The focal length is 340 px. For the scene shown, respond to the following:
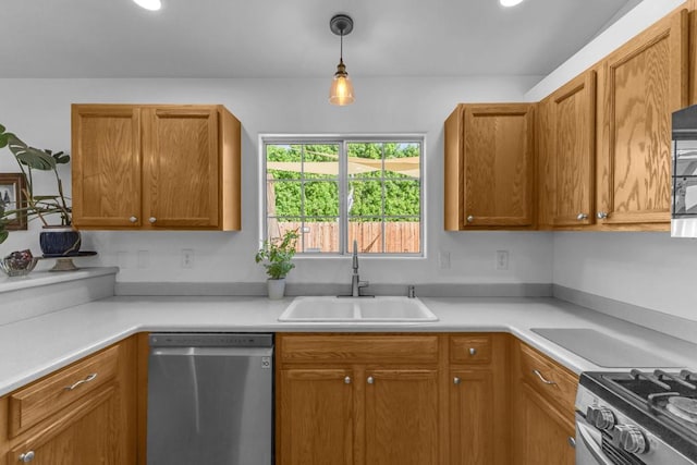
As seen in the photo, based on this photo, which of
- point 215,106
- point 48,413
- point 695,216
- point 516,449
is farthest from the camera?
point 215,106

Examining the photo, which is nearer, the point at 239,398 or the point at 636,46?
the point at 636,46

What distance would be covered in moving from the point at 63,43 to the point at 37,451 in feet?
7.46

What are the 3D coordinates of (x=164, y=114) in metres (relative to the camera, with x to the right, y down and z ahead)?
(-1.08, -0.69, 2.00)

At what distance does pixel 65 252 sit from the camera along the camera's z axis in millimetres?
2156

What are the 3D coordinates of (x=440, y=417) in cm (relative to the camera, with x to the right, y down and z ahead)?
(46, 92, 169)

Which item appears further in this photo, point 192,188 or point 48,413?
point 192,188

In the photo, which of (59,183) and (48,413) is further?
(59,183)

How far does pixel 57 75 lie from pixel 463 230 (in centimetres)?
292

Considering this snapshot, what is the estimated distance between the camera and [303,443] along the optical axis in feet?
5.51

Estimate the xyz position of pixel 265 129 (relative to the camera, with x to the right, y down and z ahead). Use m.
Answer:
(-0.58, -0.73, 2.39)

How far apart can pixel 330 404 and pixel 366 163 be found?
160 cm

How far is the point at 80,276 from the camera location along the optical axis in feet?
6.73

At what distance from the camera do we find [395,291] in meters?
2.35

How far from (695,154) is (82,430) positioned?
234 cm

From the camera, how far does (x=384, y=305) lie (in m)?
2.24

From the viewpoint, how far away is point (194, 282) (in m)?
2.38

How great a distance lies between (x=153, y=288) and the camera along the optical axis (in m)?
2.37

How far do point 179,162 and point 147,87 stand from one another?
808 millimetres

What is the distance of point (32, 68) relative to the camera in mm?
2283

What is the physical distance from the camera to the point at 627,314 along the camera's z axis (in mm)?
1713

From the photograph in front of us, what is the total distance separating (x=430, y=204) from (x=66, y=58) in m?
2.59

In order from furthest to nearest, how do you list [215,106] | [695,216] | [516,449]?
[215,106]
[516,449]
[695,216]
